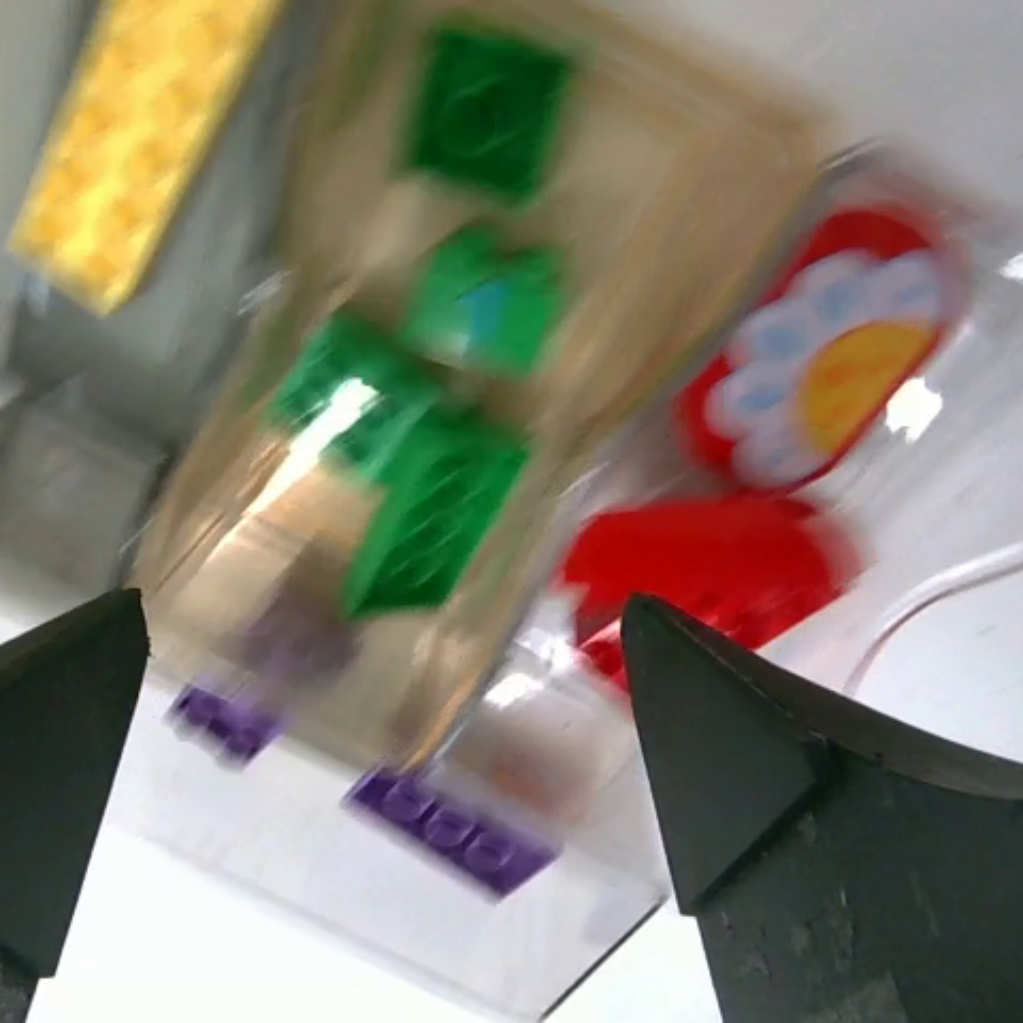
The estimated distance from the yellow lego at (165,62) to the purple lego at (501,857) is 10 in.
